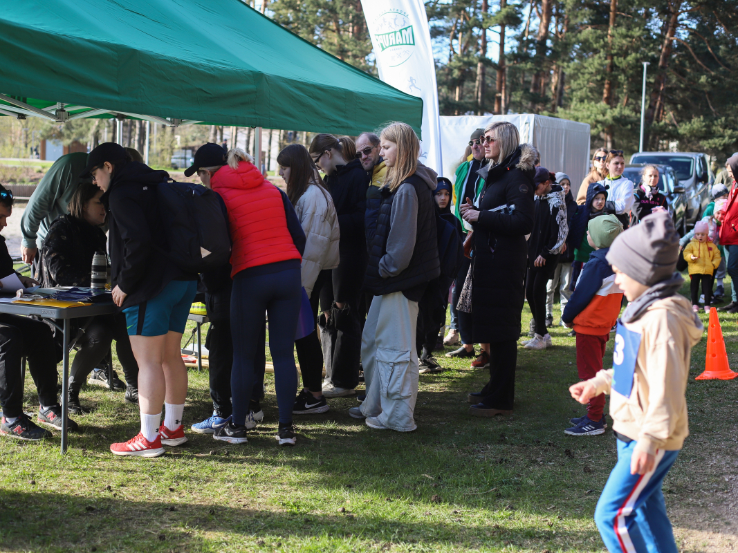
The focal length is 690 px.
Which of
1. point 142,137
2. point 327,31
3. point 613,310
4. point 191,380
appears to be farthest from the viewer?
point 142,137

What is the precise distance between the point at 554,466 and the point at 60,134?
5160 centimetres

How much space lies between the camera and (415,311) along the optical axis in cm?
445

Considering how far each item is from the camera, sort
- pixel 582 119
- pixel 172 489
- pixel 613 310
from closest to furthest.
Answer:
pixel 172 489 < pixel 613 310 < pixel 582 119

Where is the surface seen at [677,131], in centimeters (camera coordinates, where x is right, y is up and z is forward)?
(1299, 610, 2923)

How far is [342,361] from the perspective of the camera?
207 inches

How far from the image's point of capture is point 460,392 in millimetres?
5515

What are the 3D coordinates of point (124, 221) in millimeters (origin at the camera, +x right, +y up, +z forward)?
(-1284, 289, 3594)

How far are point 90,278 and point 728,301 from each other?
8.45 meters

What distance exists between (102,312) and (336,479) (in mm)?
1629

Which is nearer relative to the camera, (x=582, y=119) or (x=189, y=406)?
(x=189, y=406)

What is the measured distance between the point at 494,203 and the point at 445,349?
8.87ft

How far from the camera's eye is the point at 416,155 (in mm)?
4299

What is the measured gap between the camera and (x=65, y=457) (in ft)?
12.5

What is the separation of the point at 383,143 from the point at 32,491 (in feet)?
8.94

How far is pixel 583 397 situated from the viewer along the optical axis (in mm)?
2405

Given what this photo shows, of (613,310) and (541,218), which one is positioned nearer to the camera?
(613,310)

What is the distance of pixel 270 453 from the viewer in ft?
13.2

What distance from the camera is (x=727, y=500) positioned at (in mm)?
3478

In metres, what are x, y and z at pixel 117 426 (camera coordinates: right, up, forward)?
(-1.63, -0.97, 4.42)

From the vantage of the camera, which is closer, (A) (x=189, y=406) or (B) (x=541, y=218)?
(A) (x=189, y=406)

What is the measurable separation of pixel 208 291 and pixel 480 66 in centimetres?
3069

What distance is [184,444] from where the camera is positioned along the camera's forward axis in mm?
4144
